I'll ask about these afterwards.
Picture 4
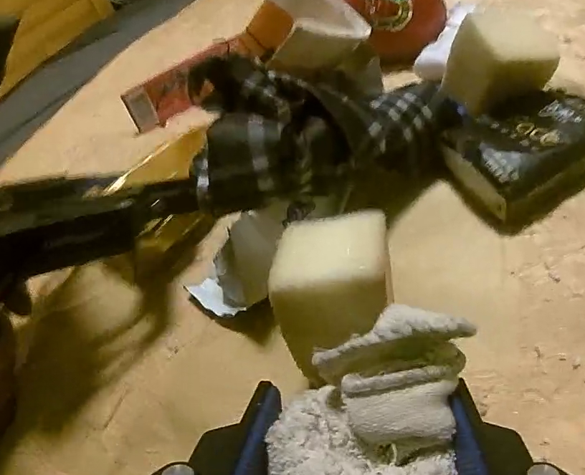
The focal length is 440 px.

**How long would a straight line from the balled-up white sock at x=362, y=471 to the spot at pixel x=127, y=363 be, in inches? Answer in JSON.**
{"result_in": 4.6}

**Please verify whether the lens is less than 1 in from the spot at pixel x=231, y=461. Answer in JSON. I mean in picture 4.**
{"result": false}

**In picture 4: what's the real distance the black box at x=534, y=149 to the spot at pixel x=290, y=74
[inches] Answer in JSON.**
{"result_in": 3.7}

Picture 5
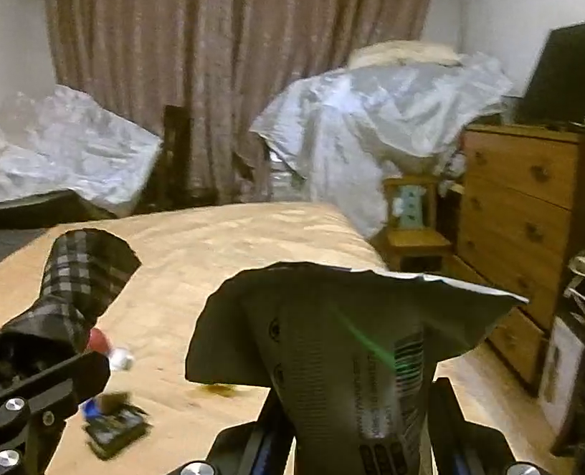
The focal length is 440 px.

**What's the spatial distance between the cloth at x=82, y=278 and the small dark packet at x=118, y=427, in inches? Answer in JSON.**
{"result_in": 12.2}

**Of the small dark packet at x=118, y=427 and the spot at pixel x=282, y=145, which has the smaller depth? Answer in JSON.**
{"result": "small dark packet at x=118, y=427"}

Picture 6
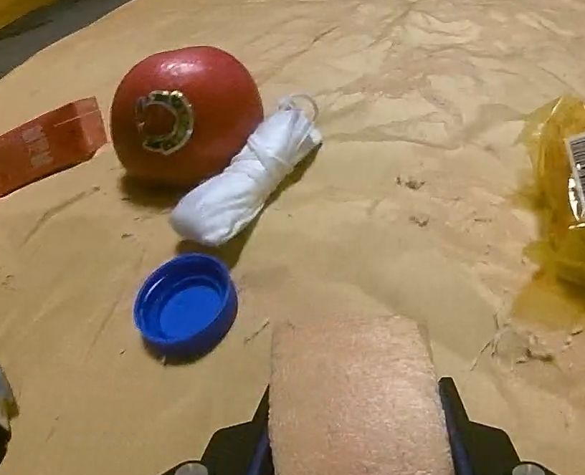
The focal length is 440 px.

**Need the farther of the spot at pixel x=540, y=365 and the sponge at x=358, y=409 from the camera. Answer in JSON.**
{"result": "spot at pixel x=540, y=365"}

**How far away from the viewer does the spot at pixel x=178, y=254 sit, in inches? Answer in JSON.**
{"result_in": 6.9}

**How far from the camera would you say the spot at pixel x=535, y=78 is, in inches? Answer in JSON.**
{"result_in": 10.9}

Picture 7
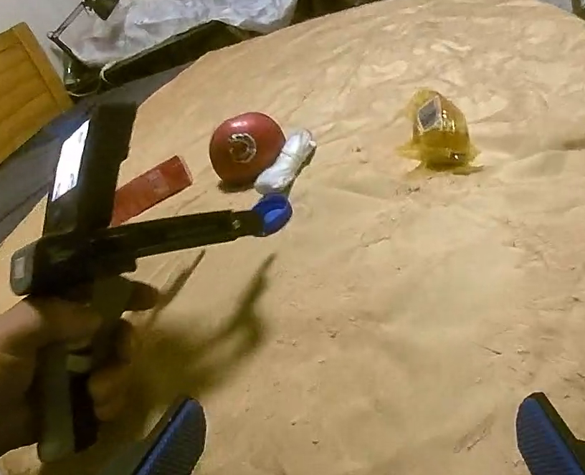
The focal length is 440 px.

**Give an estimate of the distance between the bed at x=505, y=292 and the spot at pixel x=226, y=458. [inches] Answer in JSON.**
{"result_in": 7.0}

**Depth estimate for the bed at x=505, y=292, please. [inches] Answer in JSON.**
{"result_in": 8.8}

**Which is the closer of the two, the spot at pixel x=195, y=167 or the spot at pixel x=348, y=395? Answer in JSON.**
{"result": "spot at pixel x=348, y=395"}

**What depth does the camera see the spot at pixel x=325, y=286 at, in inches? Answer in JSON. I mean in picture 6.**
{"result_in": 6.0}

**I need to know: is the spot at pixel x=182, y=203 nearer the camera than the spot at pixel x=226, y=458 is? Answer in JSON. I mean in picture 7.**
{"result": false}

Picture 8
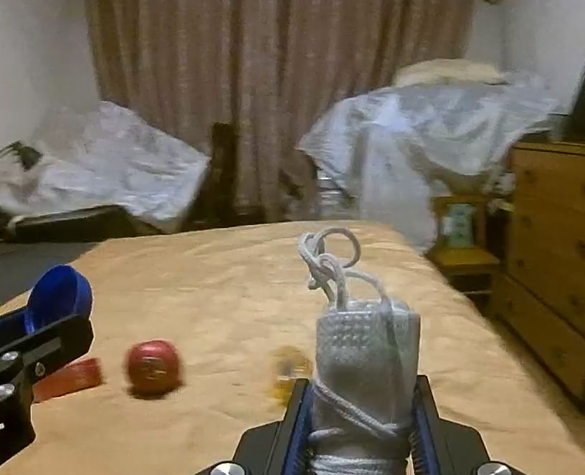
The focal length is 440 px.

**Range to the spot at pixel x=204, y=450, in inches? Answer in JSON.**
{"result_in": 16.5}

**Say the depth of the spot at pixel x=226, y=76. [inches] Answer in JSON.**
{"result_in": 101.6}

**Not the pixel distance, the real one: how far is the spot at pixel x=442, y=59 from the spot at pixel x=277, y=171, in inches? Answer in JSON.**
{"result_in": 48.1}

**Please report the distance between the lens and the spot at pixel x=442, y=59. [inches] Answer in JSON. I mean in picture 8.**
{"result_in": 94.7}

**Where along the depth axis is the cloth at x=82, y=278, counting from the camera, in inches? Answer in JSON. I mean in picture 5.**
{"result_in": 7.0}

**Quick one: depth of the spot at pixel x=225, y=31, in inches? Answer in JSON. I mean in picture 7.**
{"result_in": 69.7}

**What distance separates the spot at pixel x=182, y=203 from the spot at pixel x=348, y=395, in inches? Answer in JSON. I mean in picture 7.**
{"result_in": 12.2}

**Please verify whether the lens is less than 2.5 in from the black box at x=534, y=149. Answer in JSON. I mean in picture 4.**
{"result": false}

